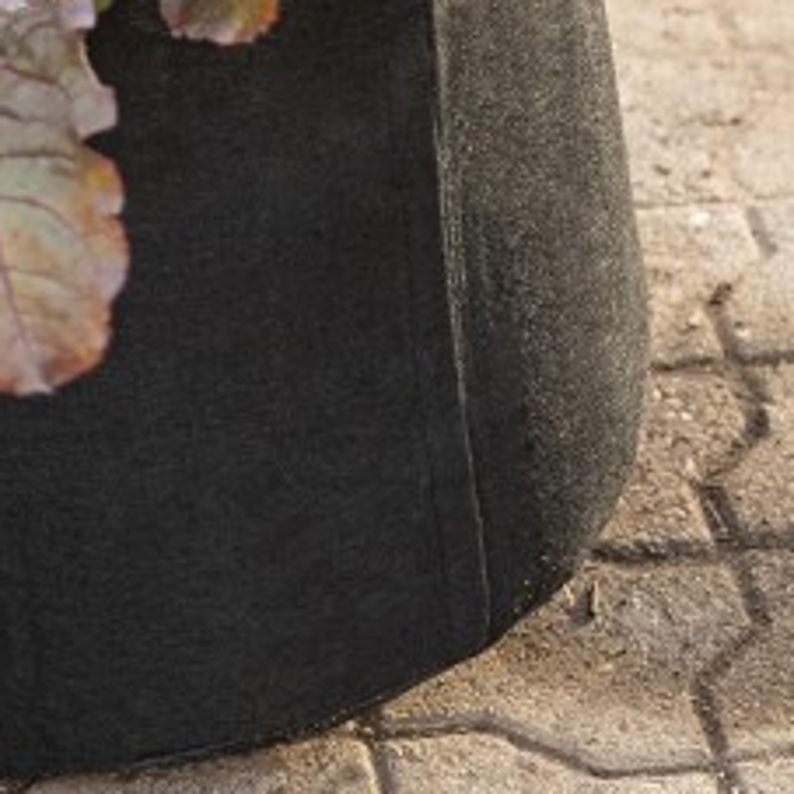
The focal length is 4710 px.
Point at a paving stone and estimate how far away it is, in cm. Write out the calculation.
Location: (599, 669)
Endpoints: (393, 732), (746, 620)
Apparent span = sqrt((746 - 393)^2 + (732 - 620)^2) = 370 px
Actual span ≈ 12.6 cm
Distance = focal length * actual span / apparent span = 4710 * 12.6 / 370 = 160.4 cm
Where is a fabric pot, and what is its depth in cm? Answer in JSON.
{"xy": [257, 302], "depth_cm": 142.7}
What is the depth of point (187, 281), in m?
1.42
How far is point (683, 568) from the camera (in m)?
1.64
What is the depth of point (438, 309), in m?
1.45
